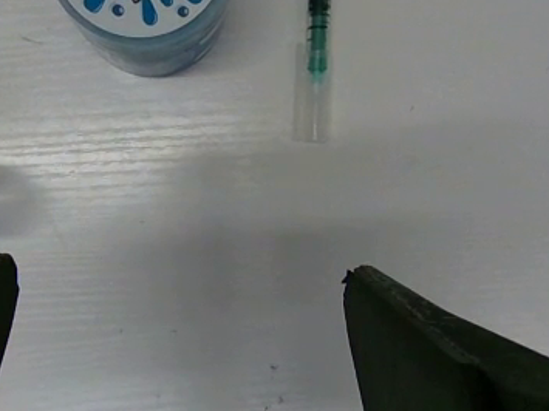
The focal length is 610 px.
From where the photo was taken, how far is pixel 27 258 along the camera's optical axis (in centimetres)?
26.2

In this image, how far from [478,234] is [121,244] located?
162 millimetres

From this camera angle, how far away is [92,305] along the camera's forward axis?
0.267 meters

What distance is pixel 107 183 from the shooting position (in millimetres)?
265

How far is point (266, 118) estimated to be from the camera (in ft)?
0.895

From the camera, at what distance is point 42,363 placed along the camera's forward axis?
10.45 inches

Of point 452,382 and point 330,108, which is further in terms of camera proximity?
point 330,108

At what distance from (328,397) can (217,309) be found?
6.6 cm

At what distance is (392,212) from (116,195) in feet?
0.408

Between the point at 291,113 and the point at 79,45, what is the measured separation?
9.9 centimetres

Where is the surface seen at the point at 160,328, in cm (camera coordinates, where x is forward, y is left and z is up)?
(27.2, 5.2, -5.6)

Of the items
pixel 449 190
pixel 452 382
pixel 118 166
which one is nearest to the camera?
pixel 452 382

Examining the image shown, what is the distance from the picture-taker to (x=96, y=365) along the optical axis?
0.269 meters

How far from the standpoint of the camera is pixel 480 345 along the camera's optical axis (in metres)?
0.096

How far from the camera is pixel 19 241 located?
261 mm

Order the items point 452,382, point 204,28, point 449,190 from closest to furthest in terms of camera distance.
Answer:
point 452,382
point 204,28
point 449,190

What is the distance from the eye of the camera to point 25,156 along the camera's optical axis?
0.259 meters

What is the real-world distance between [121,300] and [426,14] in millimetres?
187

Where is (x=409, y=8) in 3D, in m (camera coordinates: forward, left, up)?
(0.278, -0.059, 0.088)

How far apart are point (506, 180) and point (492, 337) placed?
0.203 meters

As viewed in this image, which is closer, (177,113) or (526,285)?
(177,113)

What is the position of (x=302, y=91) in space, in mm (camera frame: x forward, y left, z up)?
(274, -12, 51)
